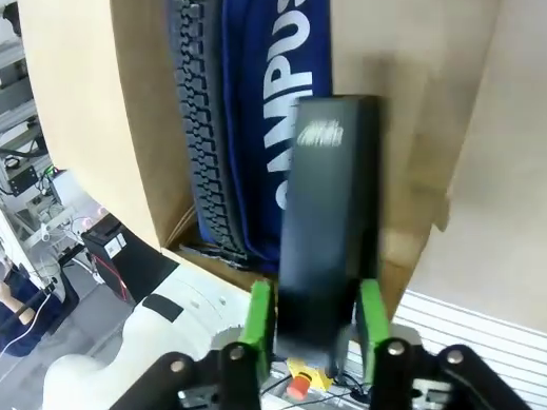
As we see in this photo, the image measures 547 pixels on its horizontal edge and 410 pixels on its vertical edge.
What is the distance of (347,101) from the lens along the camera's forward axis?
134mm

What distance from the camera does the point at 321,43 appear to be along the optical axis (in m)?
0.20

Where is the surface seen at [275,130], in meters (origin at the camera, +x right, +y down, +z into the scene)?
(0.001, -0.044, 0.218)

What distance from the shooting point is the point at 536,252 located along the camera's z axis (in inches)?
8.31

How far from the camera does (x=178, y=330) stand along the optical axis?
1.428ft

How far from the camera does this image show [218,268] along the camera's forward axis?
0.874ft

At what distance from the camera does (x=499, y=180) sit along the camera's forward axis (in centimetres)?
20.3

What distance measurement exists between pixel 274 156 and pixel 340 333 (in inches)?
4.51

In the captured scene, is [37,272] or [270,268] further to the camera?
[37,272]

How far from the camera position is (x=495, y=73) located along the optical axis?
0.560ft

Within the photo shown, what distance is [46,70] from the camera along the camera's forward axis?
27.5cm

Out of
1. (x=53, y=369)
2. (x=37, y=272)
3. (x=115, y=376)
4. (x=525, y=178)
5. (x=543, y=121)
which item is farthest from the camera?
(x=37, y=272)

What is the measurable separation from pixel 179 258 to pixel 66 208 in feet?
6.41

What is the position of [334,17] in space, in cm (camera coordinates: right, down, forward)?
(3.4, -10.9, 19.9)

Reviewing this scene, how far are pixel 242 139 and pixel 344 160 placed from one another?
74 millimetres

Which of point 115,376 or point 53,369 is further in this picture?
point 53,369

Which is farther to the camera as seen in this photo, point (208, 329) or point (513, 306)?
point (208, 329)

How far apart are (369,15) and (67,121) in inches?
10.06

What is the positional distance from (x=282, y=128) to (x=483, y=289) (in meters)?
0.19

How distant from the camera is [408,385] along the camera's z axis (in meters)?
0.09

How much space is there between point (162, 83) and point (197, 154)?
71 millimetres

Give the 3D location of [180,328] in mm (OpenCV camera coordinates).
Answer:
(-115, 151, 438)

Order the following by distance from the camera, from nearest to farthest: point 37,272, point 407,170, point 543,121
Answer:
point 543,121 < point 407,170 < point 37,272
